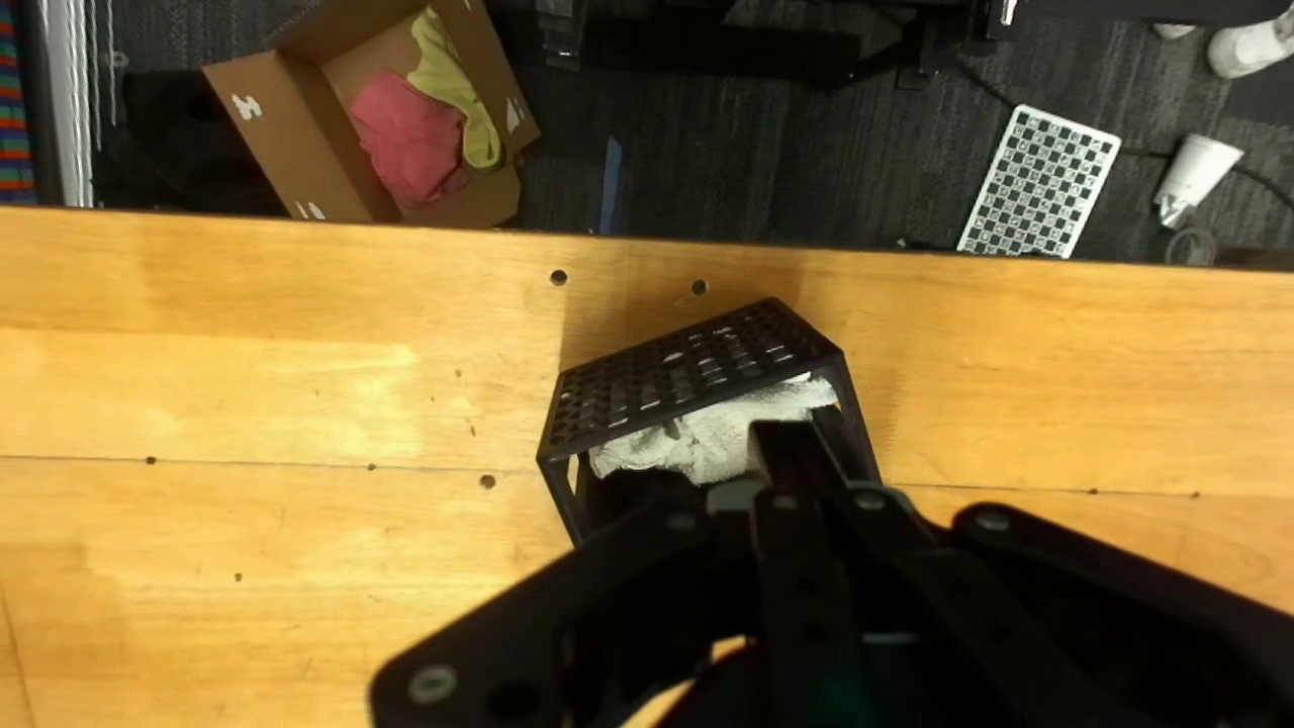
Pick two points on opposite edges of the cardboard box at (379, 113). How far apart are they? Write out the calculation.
True size ≈ 38.8 cm
Edge pixels: (229, 113), (530, 113)
Size in the image = 530 - 229 = 301 px
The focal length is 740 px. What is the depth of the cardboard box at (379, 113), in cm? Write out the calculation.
Depth = focal length · true size / size in the image = 740 · 38.8 / 301 = 95.4 cm
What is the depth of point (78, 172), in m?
1.118
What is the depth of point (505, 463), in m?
0.448
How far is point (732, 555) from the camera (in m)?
0.122
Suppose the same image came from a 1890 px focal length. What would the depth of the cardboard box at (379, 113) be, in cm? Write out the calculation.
Depth = focal length · true size / size in the image = 1890 · 38.8 / 301 = 243.6 cm
